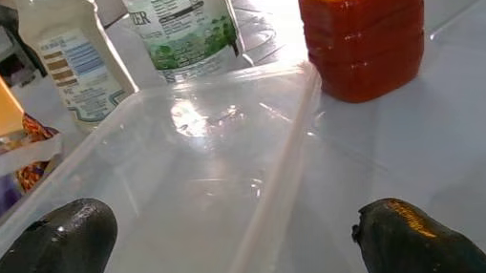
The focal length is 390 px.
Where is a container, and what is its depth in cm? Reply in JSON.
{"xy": [362, 13], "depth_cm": 19.2}
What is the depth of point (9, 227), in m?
0.21
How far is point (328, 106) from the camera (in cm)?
22.3
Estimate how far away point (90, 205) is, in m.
0.10
